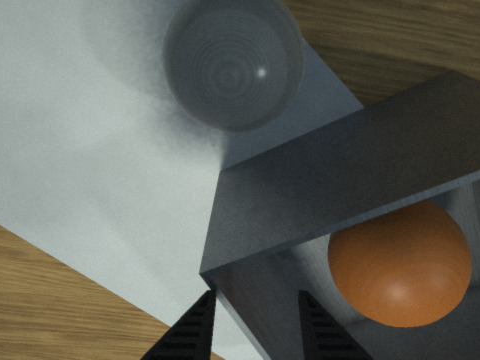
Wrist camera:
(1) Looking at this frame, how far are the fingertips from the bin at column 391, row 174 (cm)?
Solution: 6.5 cm
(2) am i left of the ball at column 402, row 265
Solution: yes
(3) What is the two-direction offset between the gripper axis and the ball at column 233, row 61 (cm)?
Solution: left: 0.8 cm; up: 8.0 cm
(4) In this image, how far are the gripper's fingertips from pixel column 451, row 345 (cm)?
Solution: 15.5 cm
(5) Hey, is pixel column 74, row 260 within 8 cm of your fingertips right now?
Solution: no
